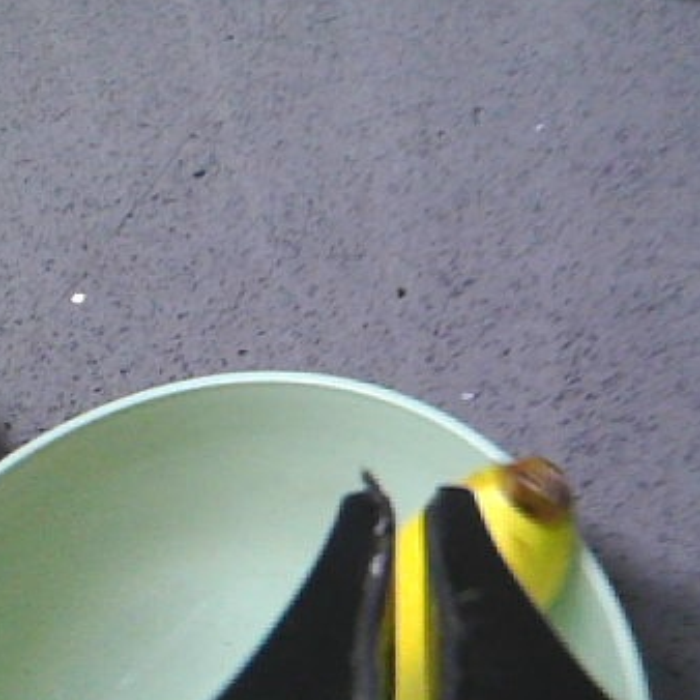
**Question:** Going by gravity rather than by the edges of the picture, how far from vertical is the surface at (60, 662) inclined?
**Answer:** 39°

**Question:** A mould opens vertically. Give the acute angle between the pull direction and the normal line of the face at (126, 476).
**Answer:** 72°

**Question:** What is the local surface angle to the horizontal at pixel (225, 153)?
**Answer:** 0°

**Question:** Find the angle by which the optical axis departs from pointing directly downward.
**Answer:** 39°

